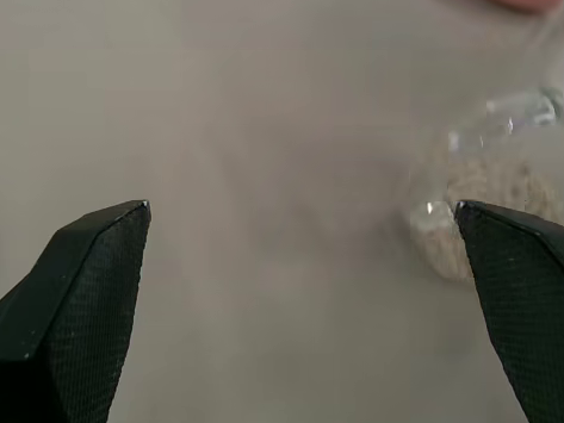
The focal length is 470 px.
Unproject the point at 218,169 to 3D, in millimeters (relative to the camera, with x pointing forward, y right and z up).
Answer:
(211, -29, 19)

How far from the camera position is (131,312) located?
0.09 m

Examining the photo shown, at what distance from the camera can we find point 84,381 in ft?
0.21

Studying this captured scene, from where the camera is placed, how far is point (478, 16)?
325 mm

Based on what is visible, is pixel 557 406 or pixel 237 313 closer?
pixel 557 406

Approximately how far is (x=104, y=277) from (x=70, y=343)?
13 millimetres

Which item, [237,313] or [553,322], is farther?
[237,313]

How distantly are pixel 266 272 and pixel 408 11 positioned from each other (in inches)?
8.73

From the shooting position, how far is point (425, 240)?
0.684ft

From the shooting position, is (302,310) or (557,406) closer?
(557,406)

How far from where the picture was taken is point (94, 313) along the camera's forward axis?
0.07 m

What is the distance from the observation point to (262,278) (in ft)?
0.61

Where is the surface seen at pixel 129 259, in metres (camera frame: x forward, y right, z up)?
(0.087, -0.028, -0.009)

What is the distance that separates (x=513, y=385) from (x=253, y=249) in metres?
0.12

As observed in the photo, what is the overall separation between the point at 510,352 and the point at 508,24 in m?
0.31

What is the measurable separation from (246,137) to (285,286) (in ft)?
0.25

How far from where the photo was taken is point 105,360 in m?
0.07

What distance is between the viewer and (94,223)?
7.9cm

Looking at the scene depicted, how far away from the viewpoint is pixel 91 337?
0.220 feet

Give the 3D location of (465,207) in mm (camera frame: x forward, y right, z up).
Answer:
(104, 39, 1)

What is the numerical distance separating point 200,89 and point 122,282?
172 millimetres
